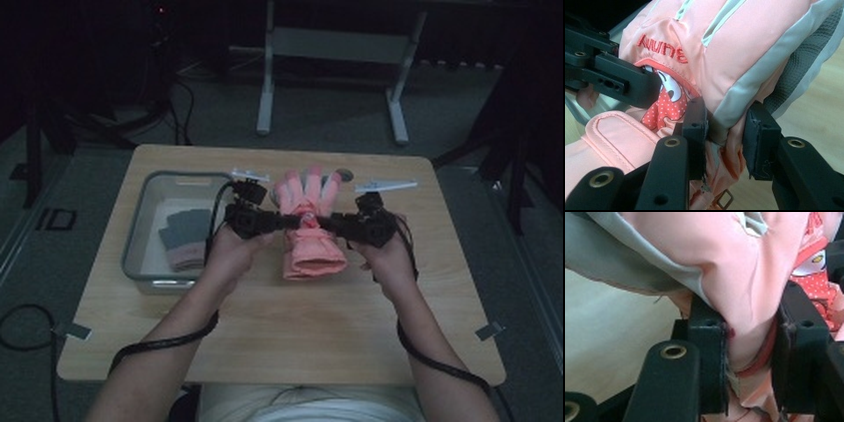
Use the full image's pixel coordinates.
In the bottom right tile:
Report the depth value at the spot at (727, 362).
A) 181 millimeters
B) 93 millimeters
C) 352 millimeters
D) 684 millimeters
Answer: B
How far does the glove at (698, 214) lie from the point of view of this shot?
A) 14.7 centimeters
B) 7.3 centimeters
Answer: B
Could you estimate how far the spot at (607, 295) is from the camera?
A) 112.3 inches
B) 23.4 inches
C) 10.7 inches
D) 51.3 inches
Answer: C
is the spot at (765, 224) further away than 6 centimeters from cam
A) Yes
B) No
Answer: A
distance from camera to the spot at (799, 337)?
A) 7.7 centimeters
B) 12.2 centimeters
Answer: A
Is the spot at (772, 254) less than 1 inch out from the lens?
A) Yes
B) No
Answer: B
